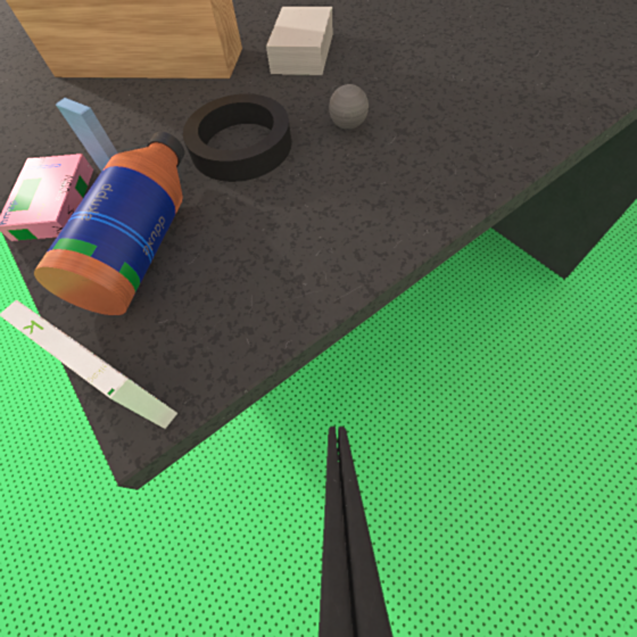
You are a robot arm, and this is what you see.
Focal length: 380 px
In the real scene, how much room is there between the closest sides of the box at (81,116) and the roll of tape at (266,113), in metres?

0.059 m

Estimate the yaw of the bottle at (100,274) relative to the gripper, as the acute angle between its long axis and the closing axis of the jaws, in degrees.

79°

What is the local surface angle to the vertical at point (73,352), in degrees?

89°

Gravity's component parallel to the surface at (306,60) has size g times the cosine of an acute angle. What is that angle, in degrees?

0°

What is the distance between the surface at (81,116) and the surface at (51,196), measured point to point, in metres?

0.085 m

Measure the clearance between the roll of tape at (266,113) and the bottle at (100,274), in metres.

0.007 m

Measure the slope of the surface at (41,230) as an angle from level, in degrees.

90°

